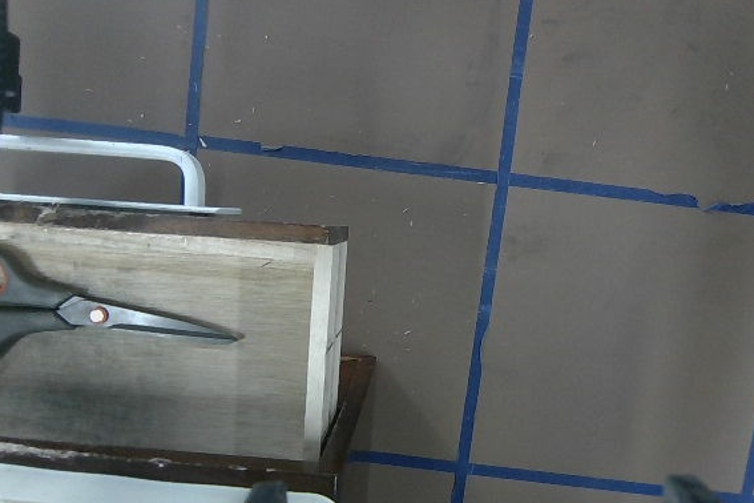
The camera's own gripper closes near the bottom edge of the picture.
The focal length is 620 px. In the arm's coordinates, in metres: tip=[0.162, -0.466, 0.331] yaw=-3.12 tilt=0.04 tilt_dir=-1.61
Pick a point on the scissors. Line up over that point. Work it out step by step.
Scissors: at (33, 305)
Where the gripper would land: (443, 317)
Offset right in the picture ≈ -0.238 m
Offset up in the picture ≈ 0.031 m
Picture right, in the arm's axes = (cos(yaw), sin(yaw)) = (cos(-3.12), sin(-3.12)) = (-1.000, -0.022)
Picture up, in the arm's axes = (-sin(yaw), cos(yaw)) = (0.022, -1.000)
Move = offset right × picture right + offset up × picture up = -0.238 × (-1.000, -0.022) + 0.031 × (0.022, -1.000) = (0.239, -0.026) m
Target = tip + move = (0.162, -0.466) + (0.239, -0.026) = (0.401, -0.492) m
Length of the move = √(0.239² + (-0.026)²) = 0.240 m
Lined up already (within 0.02 m)? 0.240 ≥ 0.02, so no
